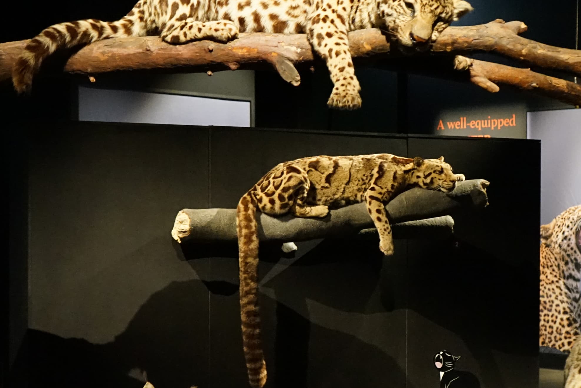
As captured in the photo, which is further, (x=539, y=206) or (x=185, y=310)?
(x=539, y=206)

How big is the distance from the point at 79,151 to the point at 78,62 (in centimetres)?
107

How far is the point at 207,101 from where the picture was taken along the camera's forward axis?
843 cm

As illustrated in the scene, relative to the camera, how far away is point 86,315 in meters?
5.97

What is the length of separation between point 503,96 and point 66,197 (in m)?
4.98

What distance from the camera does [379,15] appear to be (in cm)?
512

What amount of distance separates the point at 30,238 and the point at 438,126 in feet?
17.1

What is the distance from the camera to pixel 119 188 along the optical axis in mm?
6090

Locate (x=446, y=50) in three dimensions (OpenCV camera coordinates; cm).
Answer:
(85, -78, 528)

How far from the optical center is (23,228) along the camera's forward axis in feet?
19.7

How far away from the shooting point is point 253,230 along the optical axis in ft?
16.4

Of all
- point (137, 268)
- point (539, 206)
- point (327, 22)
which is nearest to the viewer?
point (327, 22)

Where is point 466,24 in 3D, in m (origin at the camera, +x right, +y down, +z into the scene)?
(1.77, -1.70, 9.71)

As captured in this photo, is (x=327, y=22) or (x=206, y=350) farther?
(x=206, y=350)

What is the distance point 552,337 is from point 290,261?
11.7 feet

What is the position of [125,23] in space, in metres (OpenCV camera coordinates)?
(-0.86, -0.89, 5.20)

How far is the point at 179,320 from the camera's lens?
618cm

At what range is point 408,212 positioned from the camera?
4.97 m

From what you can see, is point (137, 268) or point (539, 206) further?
point (539, 206)

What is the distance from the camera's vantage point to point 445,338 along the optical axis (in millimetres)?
7005

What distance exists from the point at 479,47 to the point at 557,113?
12.9 ft

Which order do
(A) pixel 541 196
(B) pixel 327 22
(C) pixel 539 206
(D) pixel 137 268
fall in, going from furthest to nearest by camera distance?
(A) pixel 541 196, (C) pixel 539 206, (D) pixel 137 268, (B) pixel 327 22

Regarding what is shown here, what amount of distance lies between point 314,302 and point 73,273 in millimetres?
1627
